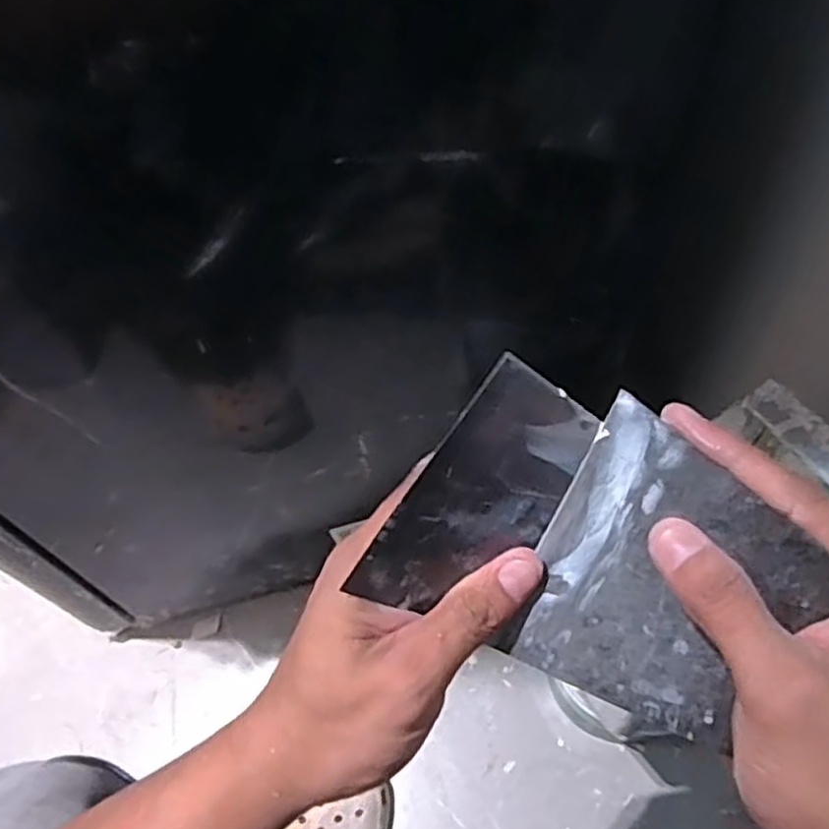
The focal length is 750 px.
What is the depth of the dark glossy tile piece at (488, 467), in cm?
26.2
